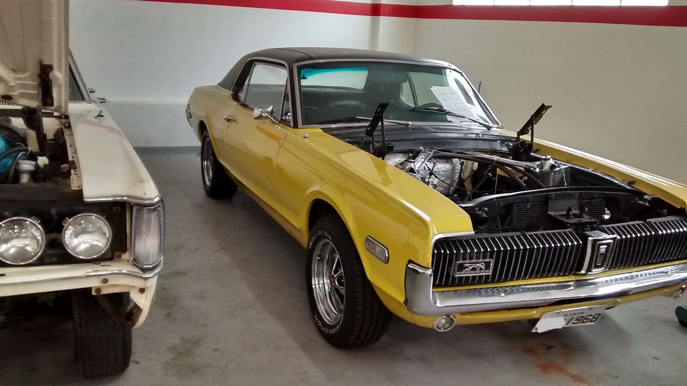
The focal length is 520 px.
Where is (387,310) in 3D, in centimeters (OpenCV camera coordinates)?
(20, 55, 245)

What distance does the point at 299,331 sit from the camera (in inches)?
110

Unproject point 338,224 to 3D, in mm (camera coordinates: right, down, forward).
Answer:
(-24, 155, 2562)

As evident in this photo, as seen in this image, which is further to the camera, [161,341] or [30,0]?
[161,341]

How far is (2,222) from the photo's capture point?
1.67 m

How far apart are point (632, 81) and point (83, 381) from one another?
4.86 meters

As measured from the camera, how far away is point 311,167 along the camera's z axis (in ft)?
9.17

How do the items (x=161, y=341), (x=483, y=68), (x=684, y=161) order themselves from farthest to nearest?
(x=483, y=68), (x=684, y=161), (x=161, y=341)

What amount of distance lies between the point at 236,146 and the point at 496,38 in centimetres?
376

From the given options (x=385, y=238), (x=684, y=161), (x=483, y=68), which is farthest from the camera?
(x=483, y=68)

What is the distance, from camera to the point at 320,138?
118 inches

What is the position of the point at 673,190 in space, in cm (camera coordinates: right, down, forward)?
(177, -1, 282)

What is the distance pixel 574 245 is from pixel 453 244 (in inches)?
24.0

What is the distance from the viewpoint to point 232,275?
338cm

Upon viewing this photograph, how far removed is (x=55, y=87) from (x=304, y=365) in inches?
66.1

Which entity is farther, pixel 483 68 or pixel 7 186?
pixel 483 68

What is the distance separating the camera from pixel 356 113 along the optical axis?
3.37 meters

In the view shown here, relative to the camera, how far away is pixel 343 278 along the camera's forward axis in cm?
254

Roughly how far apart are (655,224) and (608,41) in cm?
303

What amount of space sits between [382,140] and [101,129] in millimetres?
1434

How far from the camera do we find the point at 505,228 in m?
2.42

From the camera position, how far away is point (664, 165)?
455cm

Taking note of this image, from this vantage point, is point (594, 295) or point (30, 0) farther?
point (594, 295)
